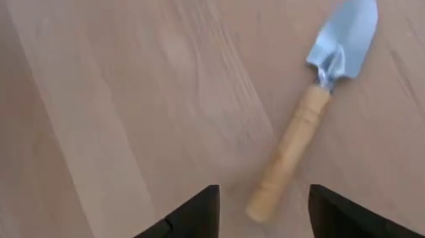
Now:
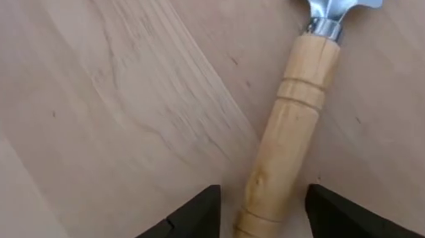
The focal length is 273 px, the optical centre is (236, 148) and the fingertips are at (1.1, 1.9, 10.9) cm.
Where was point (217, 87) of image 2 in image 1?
[257, 105]
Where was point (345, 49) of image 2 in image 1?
[335, 98]
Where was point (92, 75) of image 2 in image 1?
[185, 89]
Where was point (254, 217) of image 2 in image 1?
[269, 182]
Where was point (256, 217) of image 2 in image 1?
[272, 181]
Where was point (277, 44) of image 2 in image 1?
[295, 87]
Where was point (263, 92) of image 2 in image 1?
[283, 112]
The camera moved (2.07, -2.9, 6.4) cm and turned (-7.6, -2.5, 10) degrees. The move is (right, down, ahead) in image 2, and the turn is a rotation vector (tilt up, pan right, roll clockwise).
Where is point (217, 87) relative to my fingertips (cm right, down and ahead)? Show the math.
Match in image 1: (257, 105)
Lens distortion: small
Corrected for the turn = (257, 105) rotated by (7.6, 2.5, -10) degrees = (259, 63)
Disparity in x = 259 - 217 = 42 px
Pixels from centre = 259 - 236 = 23 px
Depth = (focal length * move right - pixels from centre * move ahead) / disparity = (273 * 2.07 - 23 * 6.4) / 42 = (565.11 - 147.2) / 42 = 417.91 / 42 = 10.0 cm
Right of the camera = (x - centre x) * depth / focal length = (217 - 236) * 10.0 / 273 = -0.7 cm
Down from the camera = (y - centre y) * depth / focal length = (87 - 148) * 10.0 / 273 = -2.2 cm
From the fingertips = (right, down, depth) - fingertips = (-0.7, -2.2, 10.0) - (1.1, 1.9, 10.9) = (-1.8, -4.1, -0.9) cm
Between the fingers? no
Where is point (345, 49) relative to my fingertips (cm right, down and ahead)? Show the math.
Match in image 1: (335, 98)
Lens distortion: small
Corrected for the turn = (335, 98) rotated by (7.6, 2.5, -10) degrees = (339, 40)
Disparity in y = 40 - 49 = -9 px, too small to triangulate
Depth ≈ 9.6 cm
Right of the camera = (x - centre x) * depth / focal length = (345 - 236) * 9.6 / 273 = 3.8 cm
Down from the camera = (y - centre y) * depth / focal length = (49 - 148) * 9.6 / 273 = -3.5 cm
From the fingertips = (right, down, depth) - fingertips = (3.8, -3.5, 9.6) - (1.1, 1.9, 10.9) = (2.7, -5.4, -1.3) cm
Between the fingers? no
